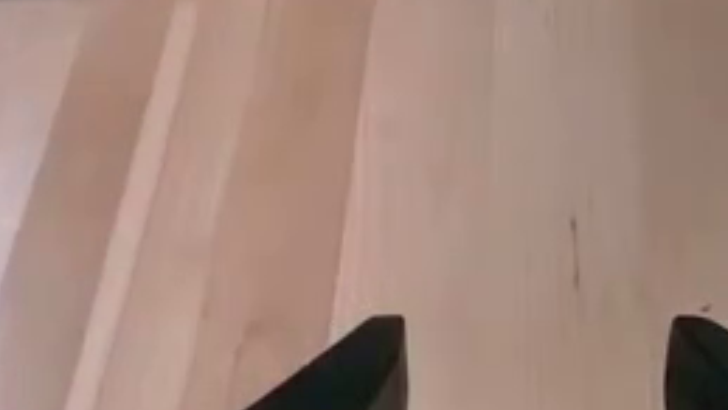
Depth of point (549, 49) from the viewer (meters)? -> The camera is 0.292m from point (549, 49).
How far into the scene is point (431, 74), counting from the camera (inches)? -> Approximately 12.1in.
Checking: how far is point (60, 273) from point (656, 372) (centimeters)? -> Around 21.4cm.
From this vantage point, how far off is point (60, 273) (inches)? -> I'd say 13.2in.
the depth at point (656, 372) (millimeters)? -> Depth: 227mm.
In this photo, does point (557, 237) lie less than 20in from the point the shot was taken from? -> Yes
